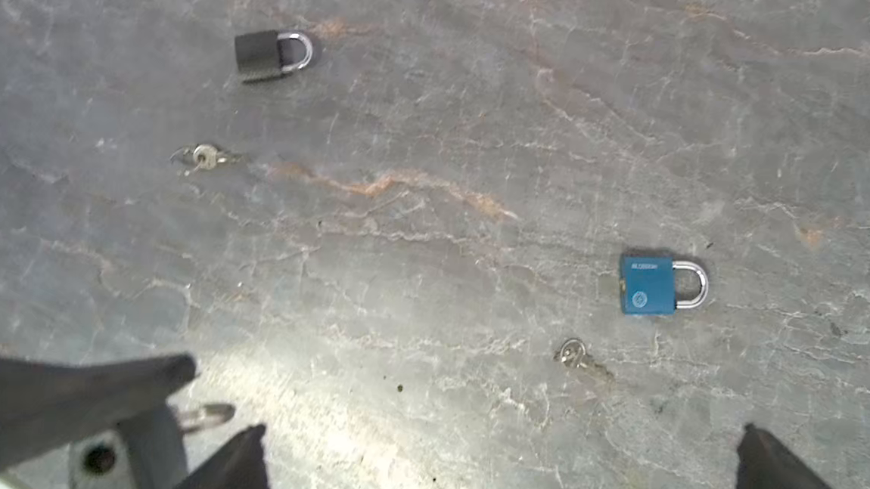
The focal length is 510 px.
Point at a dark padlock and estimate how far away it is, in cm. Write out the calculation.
Position in the image: (262, 58)
Endpoints: (236, 60), (312, 47)
Span in pixels = sqrt((312 - 236)**2 + (60 - 47)**2) = 77 px
Physical span ~ 5.1 cm
Depth = focal length * physical span / span in pixels = 510 * 5.1 / 77 = 33.8 cm
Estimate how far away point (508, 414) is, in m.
0.351
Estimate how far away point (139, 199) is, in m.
0.349
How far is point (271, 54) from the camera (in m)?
0.355
